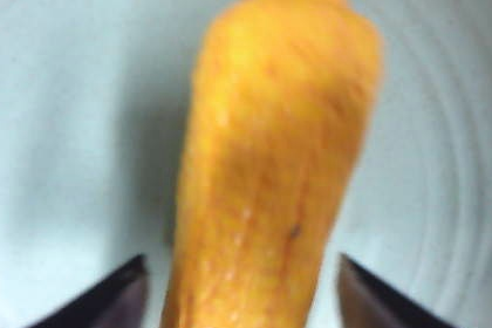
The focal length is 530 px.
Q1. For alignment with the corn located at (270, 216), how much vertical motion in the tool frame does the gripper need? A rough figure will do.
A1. Up by 2cm.

